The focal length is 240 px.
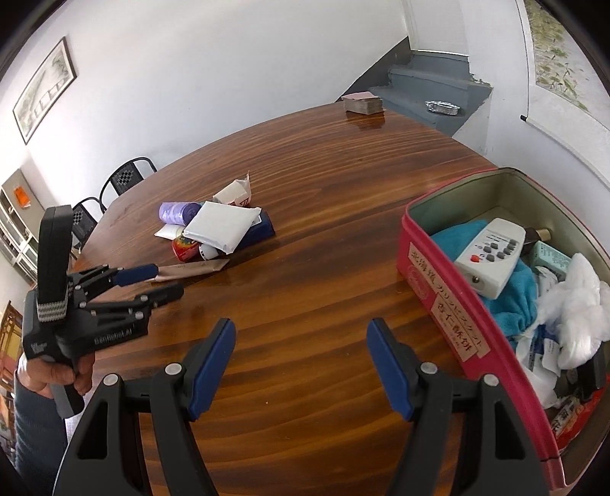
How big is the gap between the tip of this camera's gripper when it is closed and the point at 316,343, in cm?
4.7

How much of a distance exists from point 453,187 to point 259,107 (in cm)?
178.8

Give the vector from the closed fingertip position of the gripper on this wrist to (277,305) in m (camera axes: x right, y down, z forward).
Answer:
(-0.021, 0.001, 0.070)

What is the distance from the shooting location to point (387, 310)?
170 millimetres

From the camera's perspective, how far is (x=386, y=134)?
1.257 feet

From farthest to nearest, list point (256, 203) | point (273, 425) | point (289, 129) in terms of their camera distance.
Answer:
1. point (289, 129)
2. point (256, 203)
3. point (273, 425)

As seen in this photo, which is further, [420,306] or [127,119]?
[127,119]

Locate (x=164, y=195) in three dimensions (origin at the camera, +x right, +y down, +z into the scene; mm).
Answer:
(-317, -153, 466)

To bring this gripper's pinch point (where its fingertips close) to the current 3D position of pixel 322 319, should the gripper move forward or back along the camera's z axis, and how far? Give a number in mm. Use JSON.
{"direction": "forward", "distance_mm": 51}

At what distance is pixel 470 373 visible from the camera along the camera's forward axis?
112 millimetres

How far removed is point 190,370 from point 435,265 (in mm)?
141

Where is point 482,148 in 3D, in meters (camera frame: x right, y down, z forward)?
(1.085, -0.668, 0.966)

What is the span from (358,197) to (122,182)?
78.64 inches

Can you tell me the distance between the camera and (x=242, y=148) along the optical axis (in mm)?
502

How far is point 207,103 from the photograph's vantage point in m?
1.390

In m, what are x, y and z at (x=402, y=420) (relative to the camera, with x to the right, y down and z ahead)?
(0.065, 0.102, 0.115)

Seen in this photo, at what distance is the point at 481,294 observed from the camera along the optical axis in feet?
0.365

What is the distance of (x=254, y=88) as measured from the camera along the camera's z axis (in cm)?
138.1

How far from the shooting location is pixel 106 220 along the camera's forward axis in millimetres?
543

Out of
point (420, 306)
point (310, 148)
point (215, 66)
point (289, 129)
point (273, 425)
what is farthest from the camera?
point (215, 66)

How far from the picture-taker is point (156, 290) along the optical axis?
0.614 feet

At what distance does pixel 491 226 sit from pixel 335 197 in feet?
0.600

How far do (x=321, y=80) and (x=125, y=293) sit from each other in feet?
6.078

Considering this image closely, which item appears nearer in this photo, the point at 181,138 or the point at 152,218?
the point at 152,218

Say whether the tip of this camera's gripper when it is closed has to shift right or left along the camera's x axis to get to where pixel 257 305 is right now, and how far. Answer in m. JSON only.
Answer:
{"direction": "left", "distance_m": 0.039}

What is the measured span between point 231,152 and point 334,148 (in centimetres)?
26.5

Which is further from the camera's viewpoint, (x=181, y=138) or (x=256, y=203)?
(x=181, y=138)
